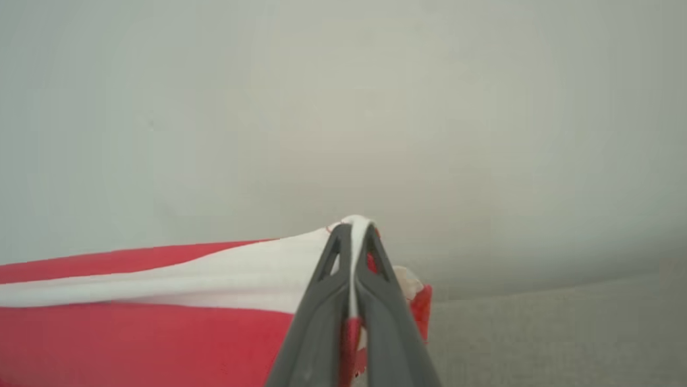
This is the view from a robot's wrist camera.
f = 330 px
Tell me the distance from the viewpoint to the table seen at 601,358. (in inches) Looks like 9.2 inches.
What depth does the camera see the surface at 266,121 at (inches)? It's roughly 15.0 inches from the lens.
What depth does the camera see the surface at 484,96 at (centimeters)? That's 32.8 centimeters.
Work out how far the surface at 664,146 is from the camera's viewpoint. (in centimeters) 31.9 centimeters, roughly.
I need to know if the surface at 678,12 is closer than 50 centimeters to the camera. yep
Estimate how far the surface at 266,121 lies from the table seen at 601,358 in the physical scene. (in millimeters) I get 397 millimeters.
